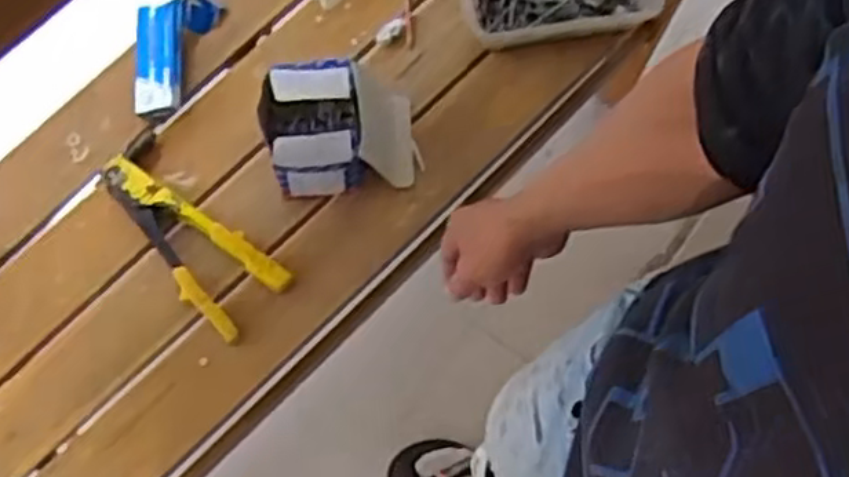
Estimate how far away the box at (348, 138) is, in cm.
104.3
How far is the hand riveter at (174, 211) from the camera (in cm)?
106.5
